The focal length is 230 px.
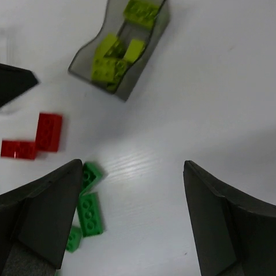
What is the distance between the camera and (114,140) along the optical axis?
1.182ft

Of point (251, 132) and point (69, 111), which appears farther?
point (69, 111)

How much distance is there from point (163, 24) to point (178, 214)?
28.6 centimetres

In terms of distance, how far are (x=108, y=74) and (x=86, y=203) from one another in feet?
0.648

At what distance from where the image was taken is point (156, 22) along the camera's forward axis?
31.6 cm

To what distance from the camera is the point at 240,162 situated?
1.038ft

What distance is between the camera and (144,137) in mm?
350

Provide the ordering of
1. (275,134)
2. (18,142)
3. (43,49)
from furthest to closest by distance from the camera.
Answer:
(43,49), (18,142), (275,134)

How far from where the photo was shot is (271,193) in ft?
1.000

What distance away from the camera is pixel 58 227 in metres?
0.110

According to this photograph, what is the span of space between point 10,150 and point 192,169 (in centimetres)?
35.0

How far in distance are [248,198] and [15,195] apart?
0.088 meters

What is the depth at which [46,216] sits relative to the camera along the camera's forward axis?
9.7 centimetres

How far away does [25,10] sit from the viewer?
1.372 ft

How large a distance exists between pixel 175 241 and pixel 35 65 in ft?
1.229

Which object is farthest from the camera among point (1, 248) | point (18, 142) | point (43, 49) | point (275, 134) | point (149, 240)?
point (43, 49)

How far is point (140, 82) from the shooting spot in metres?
0.359

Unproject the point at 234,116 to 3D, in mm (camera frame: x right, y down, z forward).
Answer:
(138, -31, 323)

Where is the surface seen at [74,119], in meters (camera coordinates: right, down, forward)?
(-0.105, -0.030, 0.378)

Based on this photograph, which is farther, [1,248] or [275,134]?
[275,134]

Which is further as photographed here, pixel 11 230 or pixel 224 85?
pixel 224 85

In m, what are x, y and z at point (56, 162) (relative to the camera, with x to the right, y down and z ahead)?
(-0.136, 0.041, 0.379)

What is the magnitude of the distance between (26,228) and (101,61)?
0.919 ft
